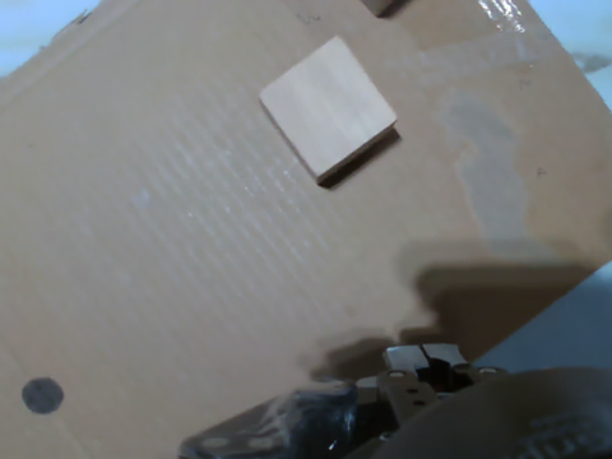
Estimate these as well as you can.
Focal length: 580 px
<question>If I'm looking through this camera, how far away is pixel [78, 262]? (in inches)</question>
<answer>Pixel [78, 262] sits about 13 inches away.</answer>
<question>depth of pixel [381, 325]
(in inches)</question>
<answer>I'd estimate 13 inches.</answer>
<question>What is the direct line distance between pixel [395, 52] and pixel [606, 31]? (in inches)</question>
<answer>Roughly 5 inches in a straight line.</answer>
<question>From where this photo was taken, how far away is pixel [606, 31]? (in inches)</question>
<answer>13 inches.</answer>
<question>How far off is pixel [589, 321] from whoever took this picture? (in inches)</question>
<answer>Close to 13 inches.</answer>
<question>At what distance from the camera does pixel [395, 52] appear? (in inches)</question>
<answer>It's about 13 inches away.</answer>
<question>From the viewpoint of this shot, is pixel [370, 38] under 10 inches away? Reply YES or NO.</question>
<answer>NO.</answer>
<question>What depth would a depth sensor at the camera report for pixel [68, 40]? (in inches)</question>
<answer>Maybe 13 inches.</answer>
